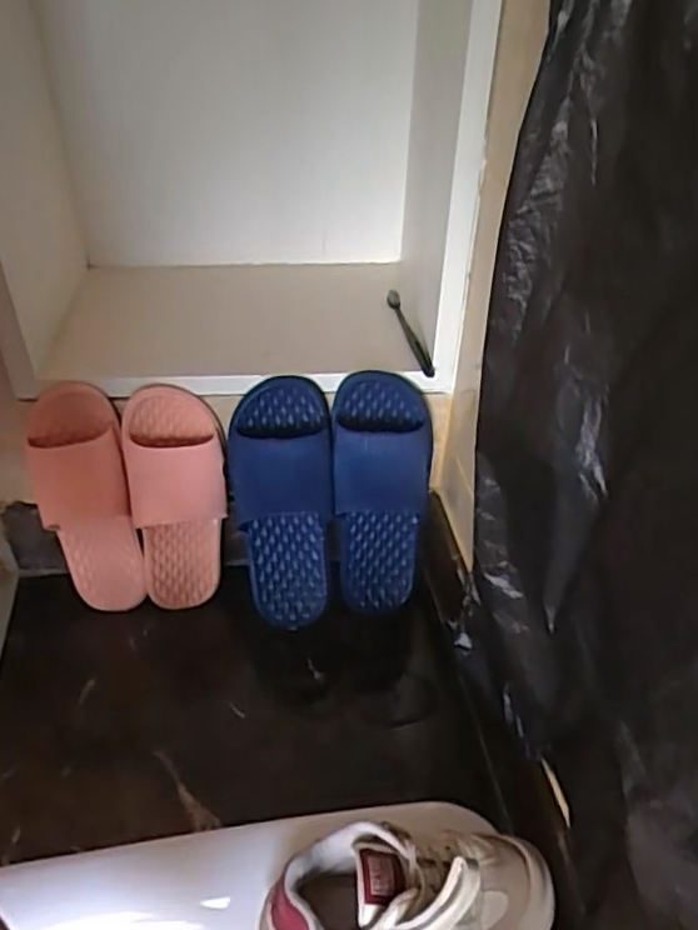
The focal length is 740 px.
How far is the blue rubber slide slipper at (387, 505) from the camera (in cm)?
82.1
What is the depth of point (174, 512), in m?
0.78
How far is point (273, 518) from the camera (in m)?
0.77
